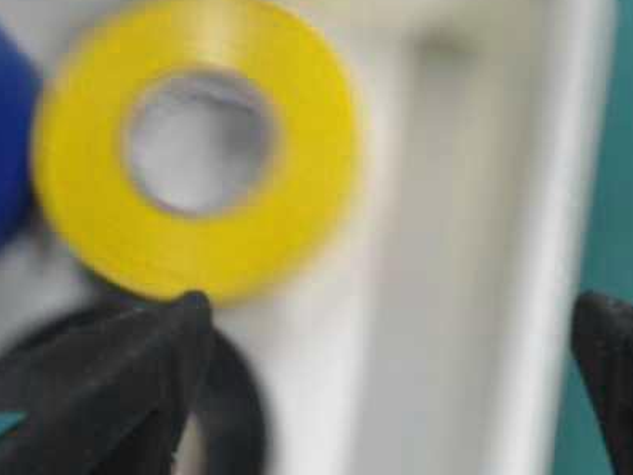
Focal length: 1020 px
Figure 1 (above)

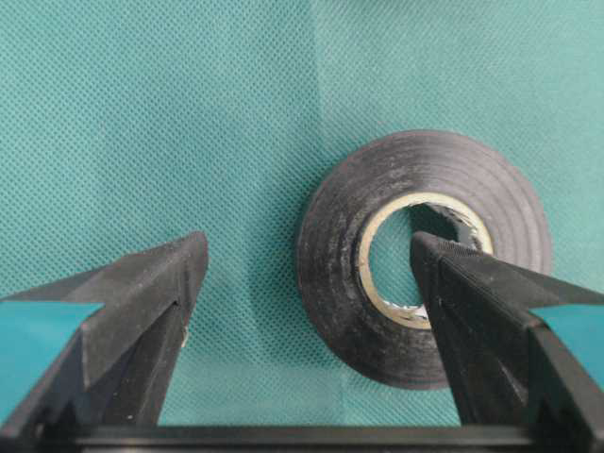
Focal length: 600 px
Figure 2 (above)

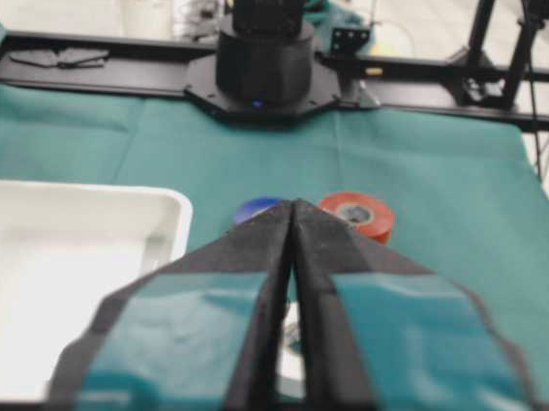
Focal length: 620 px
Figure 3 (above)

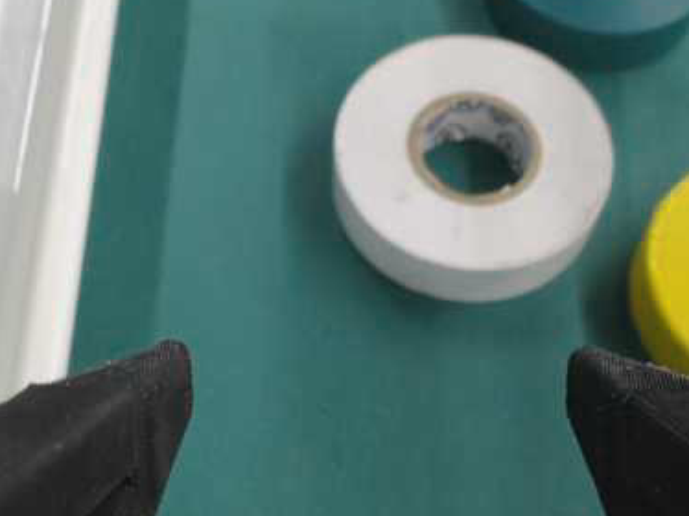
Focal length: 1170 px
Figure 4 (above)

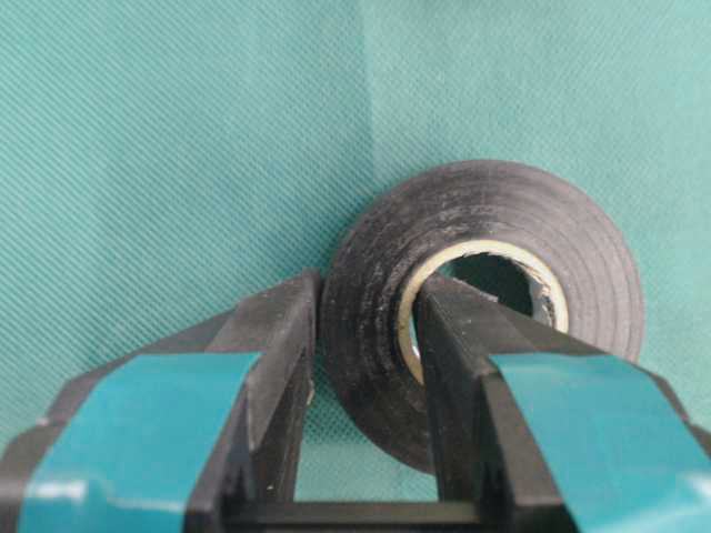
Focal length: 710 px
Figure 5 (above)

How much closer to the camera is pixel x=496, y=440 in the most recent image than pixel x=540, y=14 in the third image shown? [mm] 719
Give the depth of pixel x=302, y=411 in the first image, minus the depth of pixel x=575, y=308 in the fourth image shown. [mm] -84
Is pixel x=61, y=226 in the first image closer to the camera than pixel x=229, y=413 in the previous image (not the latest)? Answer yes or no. yes
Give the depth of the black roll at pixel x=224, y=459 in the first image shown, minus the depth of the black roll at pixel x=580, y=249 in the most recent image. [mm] 70
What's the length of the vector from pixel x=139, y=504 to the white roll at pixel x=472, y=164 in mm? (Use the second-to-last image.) 208
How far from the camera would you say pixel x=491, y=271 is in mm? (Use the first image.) 219
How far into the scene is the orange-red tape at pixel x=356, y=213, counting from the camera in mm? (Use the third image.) 580
